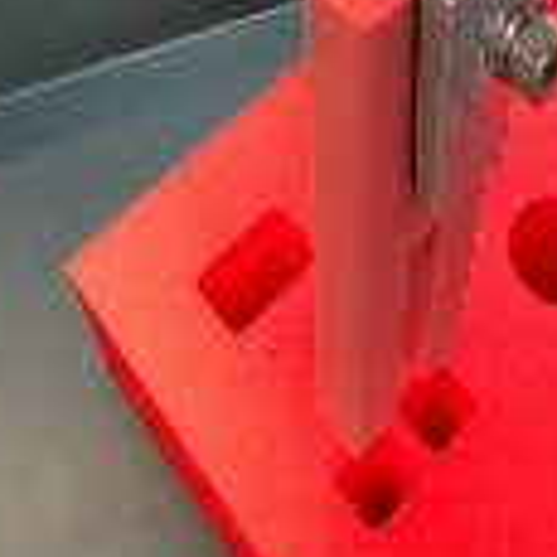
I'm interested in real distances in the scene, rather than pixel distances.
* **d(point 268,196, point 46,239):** 121 mm.
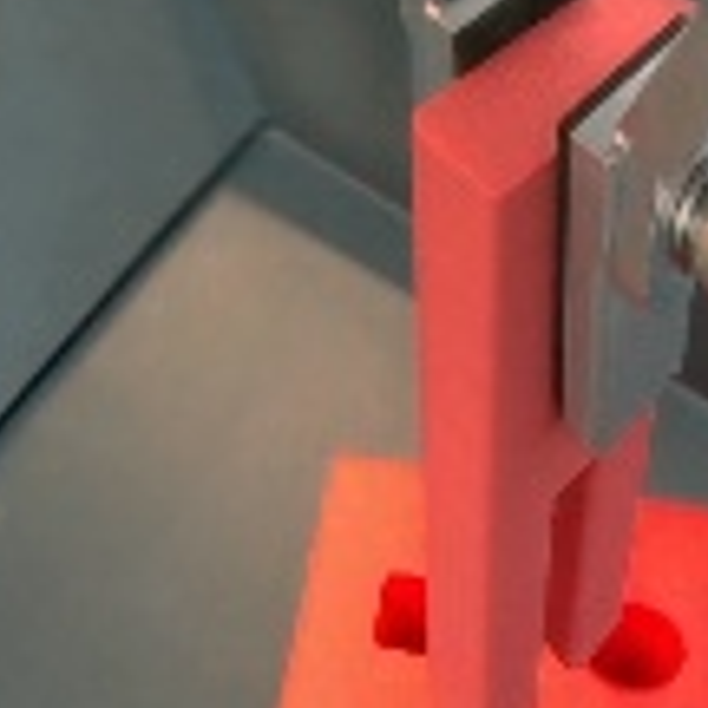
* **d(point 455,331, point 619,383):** 22 mm.
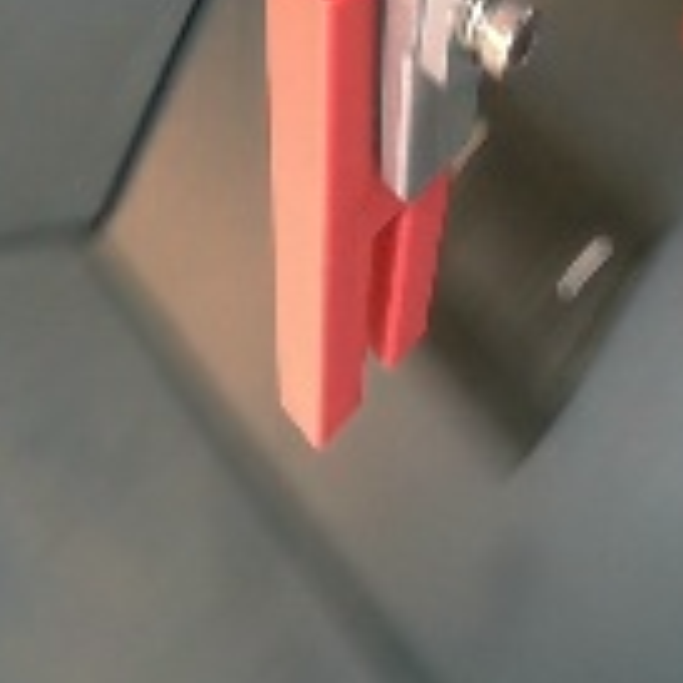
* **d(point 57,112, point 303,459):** 229 mm.
